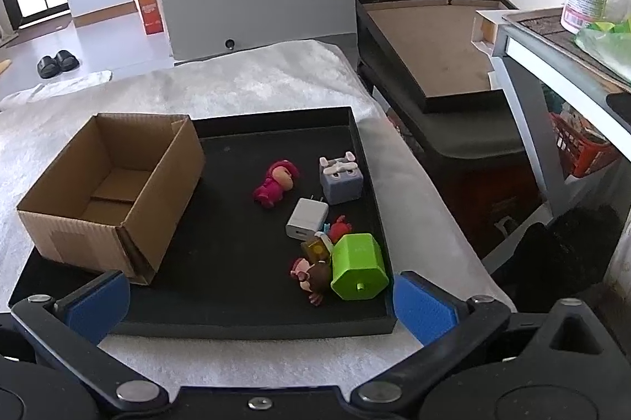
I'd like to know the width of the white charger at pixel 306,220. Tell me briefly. Close to 4.0 centimetres.
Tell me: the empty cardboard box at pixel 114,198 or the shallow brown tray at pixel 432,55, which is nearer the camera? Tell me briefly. The empty cardboard box sits closer.
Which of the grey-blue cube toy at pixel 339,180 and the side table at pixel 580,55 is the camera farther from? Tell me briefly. The grey-blue cube toy is further away.
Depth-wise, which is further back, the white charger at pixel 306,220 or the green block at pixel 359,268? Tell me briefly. The white charger, by depth.
